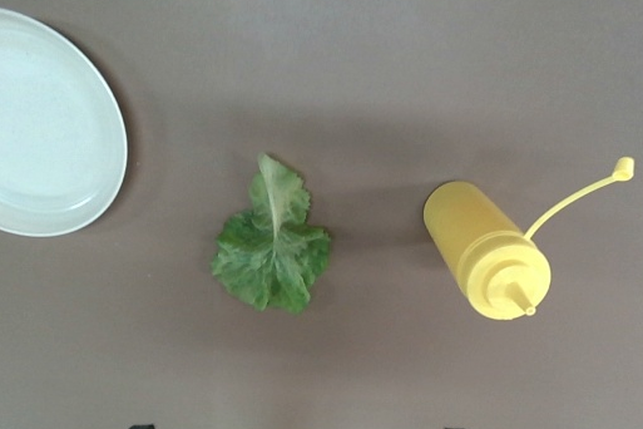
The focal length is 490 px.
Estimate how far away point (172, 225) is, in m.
0.50
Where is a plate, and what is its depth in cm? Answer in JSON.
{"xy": [30, 137], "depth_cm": 45.2}
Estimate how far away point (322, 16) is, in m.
0.42
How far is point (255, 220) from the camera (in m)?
0.49
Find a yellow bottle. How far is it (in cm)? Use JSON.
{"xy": [493, 259], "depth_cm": 34.1}
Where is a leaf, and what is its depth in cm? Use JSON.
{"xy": [271, 256], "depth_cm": 49.6}
